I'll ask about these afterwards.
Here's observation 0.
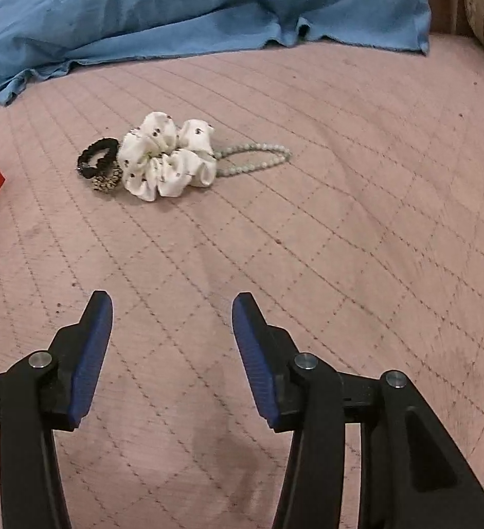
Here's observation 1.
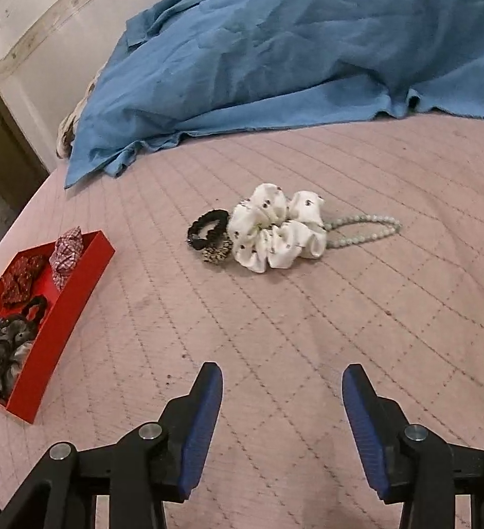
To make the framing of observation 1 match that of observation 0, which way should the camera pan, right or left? right
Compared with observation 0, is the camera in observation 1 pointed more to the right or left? left
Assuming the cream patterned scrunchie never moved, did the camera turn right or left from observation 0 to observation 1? left
